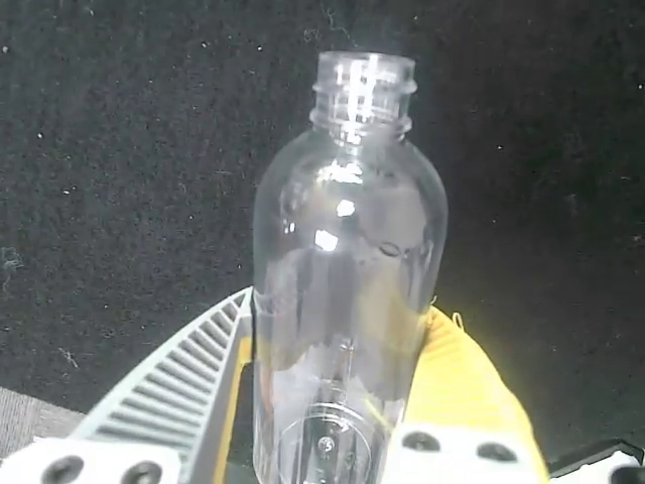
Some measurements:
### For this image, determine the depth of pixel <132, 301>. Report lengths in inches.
The camera is 8 inches from pixel <132, 301>.

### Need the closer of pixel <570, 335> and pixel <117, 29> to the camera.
Pixel <117, 29> is the nearer one.

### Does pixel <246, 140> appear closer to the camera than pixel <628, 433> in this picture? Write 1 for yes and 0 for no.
1

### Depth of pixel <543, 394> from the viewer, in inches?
8 inches or so.

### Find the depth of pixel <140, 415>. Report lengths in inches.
Somewhere near 3 inches.

